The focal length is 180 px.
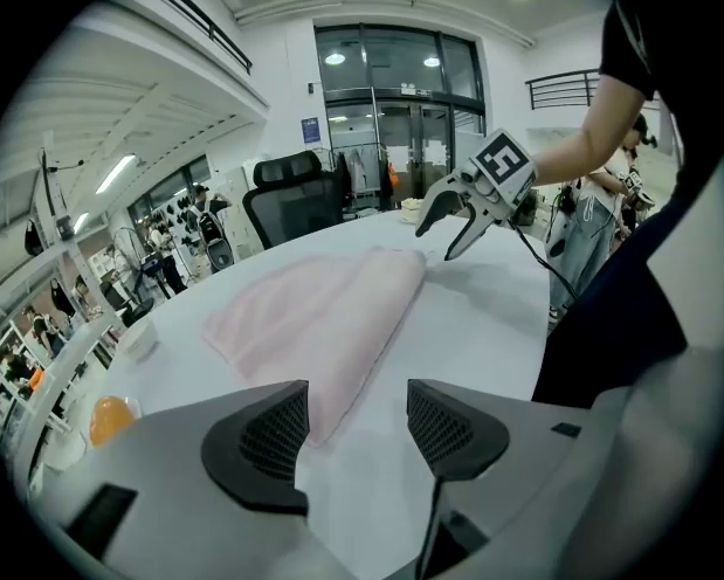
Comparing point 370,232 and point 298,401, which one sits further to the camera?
point 370,232

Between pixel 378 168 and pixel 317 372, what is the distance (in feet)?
13.159

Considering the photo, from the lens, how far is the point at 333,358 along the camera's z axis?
0.190 m

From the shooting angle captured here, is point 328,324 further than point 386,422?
Yes

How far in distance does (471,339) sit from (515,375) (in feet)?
0.210

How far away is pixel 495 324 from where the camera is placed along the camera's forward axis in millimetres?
199

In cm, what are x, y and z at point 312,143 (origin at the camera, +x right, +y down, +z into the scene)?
(-90.0, -274.0, 266.2)

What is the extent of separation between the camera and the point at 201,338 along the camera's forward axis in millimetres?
233

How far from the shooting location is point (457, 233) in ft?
1.583

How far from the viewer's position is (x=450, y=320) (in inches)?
8.53

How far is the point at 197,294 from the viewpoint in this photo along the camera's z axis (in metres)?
0.365

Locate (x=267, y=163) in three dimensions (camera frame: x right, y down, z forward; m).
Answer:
(-0.497, -0.675, 0.747)

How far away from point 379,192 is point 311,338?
155.58 inches

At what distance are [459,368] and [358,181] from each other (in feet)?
11.887

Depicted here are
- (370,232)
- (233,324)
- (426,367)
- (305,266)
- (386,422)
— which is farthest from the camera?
(370,232)

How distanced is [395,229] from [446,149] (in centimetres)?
438.7

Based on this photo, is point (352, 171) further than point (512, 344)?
Yes

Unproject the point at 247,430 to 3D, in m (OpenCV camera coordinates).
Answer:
(-0.038, 0.047, 0.043)

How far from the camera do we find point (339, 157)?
110.61 inches

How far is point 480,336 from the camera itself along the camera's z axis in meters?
0.190

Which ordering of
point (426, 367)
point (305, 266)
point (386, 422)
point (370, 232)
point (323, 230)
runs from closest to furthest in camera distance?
point (386, 422) → point (426, 367) → point (305, 266) → point (370, 232) → point (323, 230)

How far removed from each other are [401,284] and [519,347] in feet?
0.604

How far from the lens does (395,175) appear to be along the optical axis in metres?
3.079
